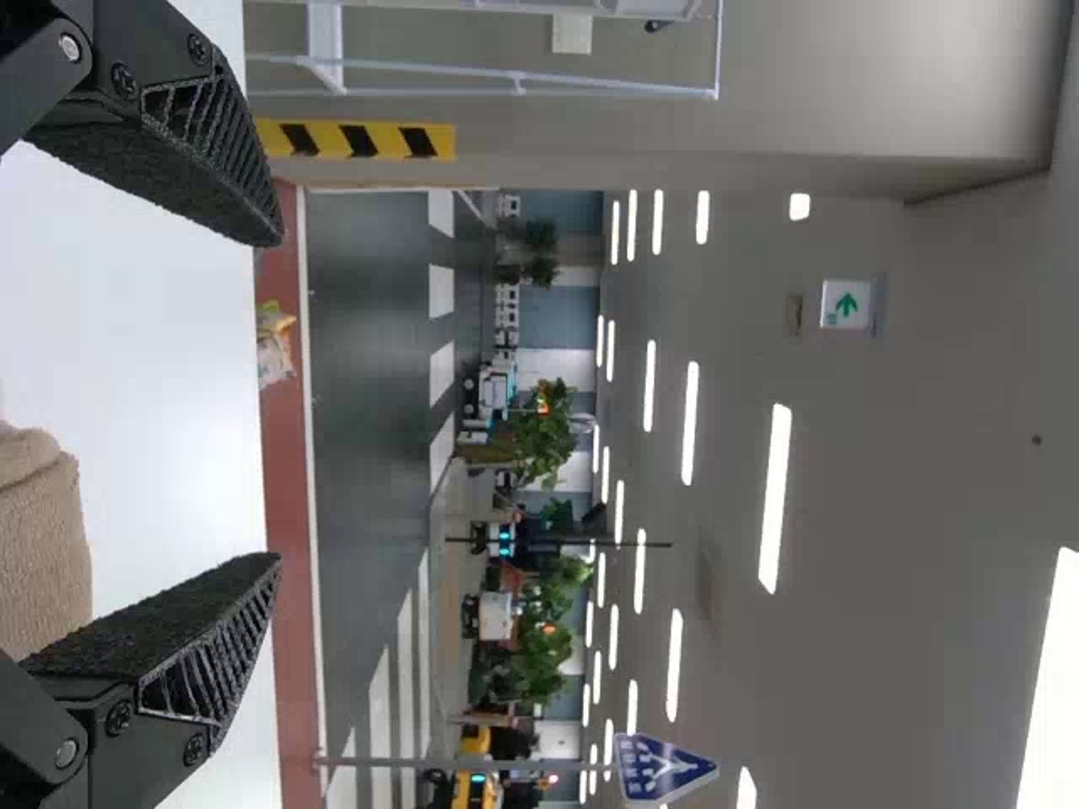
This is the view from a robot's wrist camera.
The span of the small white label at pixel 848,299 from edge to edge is 0.24 m.
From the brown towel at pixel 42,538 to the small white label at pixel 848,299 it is 3.30 m.
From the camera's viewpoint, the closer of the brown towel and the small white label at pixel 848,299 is the brown towel.
